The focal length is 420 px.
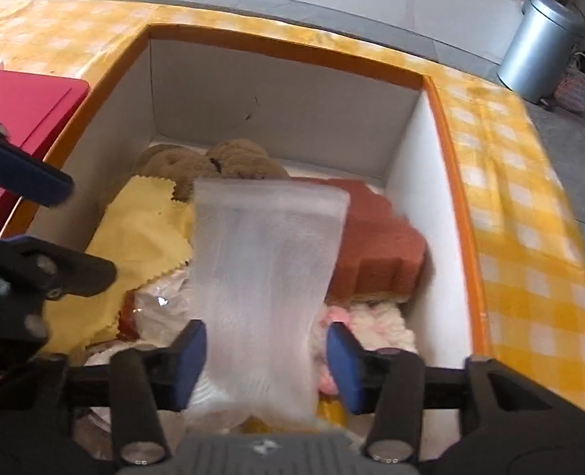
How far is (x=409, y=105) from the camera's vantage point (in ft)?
0.979

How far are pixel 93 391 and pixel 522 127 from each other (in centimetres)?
56.2

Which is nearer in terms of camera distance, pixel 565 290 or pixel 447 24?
pixel 565 290

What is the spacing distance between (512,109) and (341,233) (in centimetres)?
43.1

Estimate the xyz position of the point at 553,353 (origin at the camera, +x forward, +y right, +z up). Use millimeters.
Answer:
(295, 219, -96)

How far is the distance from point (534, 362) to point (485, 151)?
0.791ft

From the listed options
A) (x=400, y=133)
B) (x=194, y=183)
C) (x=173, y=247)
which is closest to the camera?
(x=173, y=247)

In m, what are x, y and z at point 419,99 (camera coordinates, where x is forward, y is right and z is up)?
(0.290, 0.094, 0.100)

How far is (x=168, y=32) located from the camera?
0.853 ft

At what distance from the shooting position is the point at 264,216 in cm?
22.5

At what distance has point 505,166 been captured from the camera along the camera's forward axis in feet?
1.390

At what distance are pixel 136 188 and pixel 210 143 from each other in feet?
0.400

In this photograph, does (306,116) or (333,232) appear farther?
(306,116)

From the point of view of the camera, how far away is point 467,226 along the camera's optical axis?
206 mm

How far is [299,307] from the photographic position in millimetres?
193

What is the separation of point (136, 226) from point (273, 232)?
72 millimetres

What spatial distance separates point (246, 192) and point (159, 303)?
0.082 meters

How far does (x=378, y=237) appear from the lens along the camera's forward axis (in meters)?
0.238

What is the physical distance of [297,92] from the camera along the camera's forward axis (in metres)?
0.298

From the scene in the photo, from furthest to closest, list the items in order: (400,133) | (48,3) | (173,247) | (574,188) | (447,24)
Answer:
(447,24)
(574,188)
(48,3)
(400,133)
(173,247)

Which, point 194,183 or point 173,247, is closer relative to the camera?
point 173,247

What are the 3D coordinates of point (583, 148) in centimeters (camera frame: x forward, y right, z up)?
(132.1, 112.2, 33.5)

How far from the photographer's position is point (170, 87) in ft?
0.978
